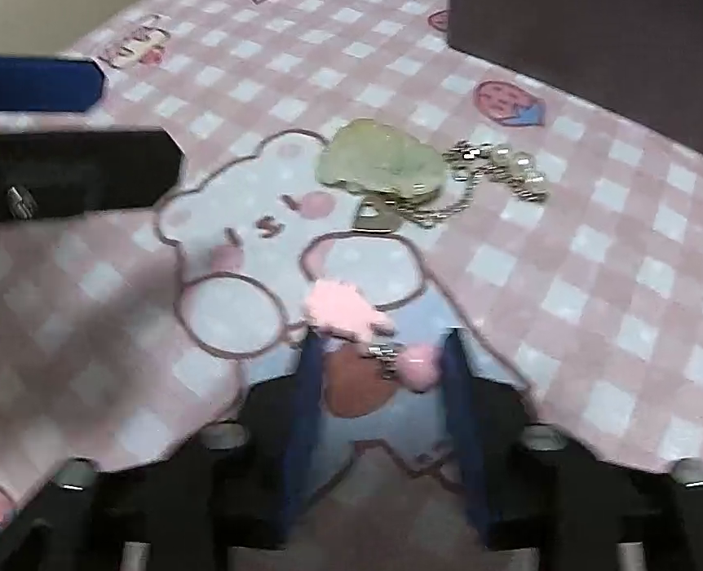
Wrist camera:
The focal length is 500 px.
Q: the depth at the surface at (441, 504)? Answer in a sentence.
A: From the viewpoint of this photo, the surface at (441, 504) is 10.9 cm away.
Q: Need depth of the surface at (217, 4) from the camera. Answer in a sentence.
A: The surface at (217, 4) sits 24.0 cm from the camera.
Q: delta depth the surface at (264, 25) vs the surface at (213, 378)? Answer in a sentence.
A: The depth of the surface at (264, 25) exceeds that of the surface at (213, 378) by 9.2 cm.
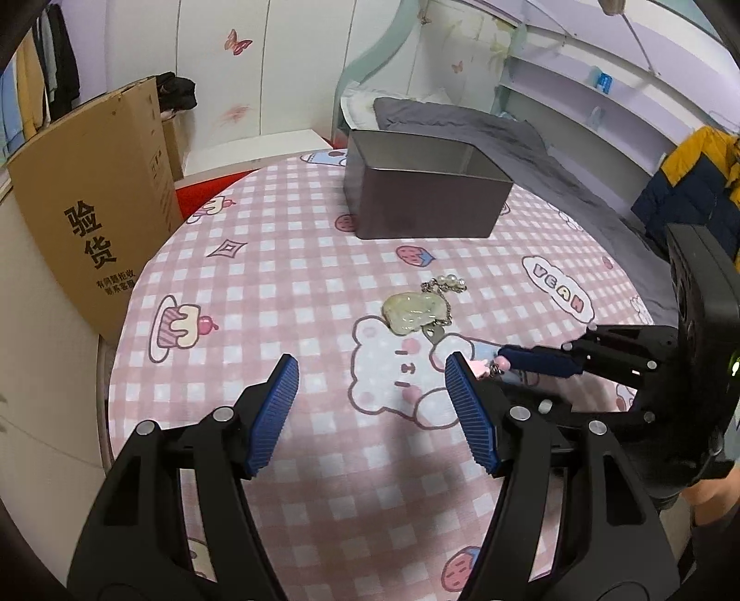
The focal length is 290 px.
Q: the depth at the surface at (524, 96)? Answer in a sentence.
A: From the viewpoint of this photo, the surface at (524, 96) is 141.7 cm away.
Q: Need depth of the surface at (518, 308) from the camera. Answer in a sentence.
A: The surface at (518, 308) sits 21.5 cm from the camera.
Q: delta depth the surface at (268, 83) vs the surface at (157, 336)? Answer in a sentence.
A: The depth of the surface at (268, 83) exceeds that of the surface at (157, 336) by 85.4 cm.
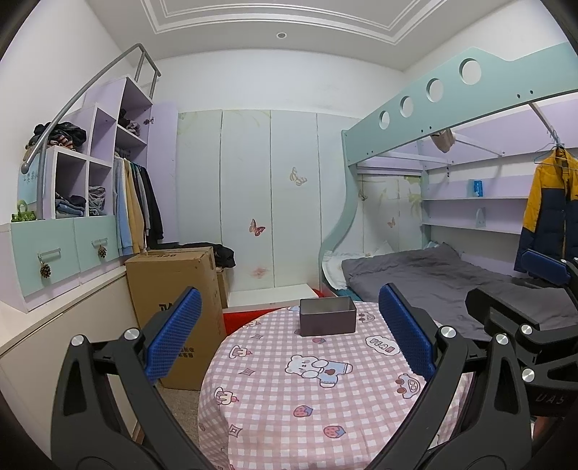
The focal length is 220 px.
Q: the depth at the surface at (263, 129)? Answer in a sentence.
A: From the viewpoint of this photo, the surface at (263, 129) is 168.3 cm away.
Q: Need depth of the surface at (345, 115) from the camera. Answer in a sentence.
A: The surface at (345, 115) sits 183.3 cm from the camera.
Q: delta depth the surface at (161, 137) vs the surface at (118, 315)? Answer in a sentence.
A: The depth of the surface at (161, 137) exceeds that of the surface at (118, 315) by 68.9 cm.
